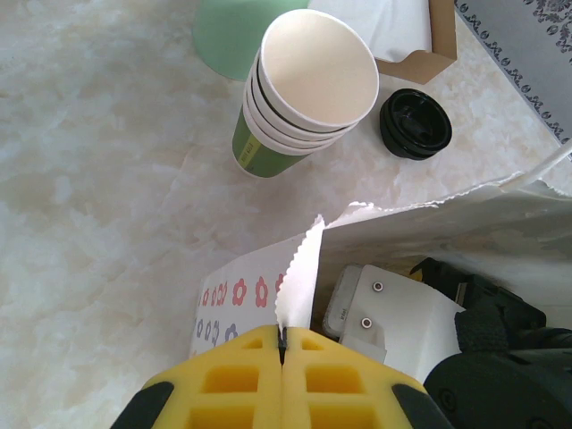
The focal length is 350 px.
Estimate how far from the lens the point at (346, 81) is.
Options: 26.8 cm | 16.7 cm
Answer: 26.8 cm
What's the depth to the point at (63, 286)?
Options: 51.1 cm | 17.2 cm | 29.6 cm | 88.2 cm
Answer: 29.6 cm
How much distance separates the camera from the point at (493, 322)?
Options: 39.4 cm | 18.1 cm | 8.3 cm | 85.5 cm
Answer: 18.1 cm
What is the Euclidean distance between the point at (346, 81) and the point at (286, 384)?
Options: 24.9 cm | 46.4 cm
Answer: 24.9 cm
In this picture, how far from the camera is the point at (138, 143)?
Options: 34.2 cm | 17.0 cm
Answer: 34.2 cm
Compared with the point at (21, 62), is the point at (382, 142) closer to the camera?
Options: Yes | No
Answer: No
